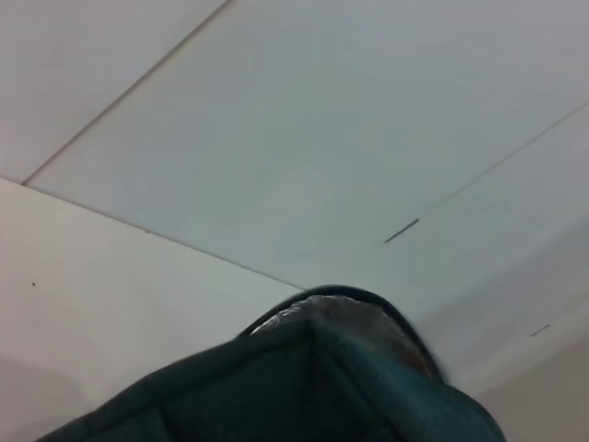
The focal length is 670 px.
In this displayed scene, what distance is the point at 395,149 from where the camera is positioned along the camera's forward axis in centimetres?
56.9

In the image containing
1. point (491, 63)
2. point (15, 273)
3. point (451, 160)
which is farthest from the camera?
point (451, 160)

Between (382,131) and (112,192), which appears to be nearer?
(112,192)

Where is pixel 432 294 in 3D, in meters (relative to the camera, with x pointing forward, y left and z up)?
(0.905, -0.189, -0.100)

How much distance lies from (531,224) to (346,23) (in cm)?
51.0

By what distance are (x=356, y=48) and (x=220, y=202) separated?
166 mm

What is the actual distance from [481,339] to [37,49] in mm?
1004

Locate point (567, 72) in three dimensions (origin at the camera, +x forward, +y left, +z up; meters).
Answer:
(0.578, -0.235, 0.127)

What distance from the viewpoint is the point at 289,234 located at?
2.026 feet

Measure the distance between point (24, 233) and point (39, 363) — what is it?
92mm

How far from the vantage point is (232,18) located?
1.272 ft

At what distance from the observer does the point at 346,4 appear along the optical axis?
0.41 metres

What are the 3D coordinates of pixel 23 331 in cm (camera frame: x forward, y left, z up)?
(35.9, 14.4, -5.9)

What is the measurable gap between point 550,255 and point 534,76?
473mm

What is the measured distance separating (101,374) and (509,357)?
117.2cm

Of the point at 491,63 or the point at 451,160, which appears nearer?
the point at 491,63

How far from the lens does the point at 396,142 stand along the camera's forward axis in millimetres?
561

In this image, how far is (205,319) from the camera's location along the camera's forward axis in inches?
20.61

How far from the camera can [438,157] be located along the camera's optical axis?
610 mm

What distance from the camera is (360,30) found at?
0.43 m

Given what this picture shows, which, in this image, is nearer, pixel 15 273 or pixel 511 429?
pixel 15 273

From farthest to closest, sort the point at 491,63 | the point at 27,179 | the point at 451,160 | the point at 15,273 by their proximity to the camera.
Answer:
the point at 451,160 > the point at 491,63 > the point at 27,179 > the point at 15,273

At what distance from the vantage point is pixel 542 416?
1.56m
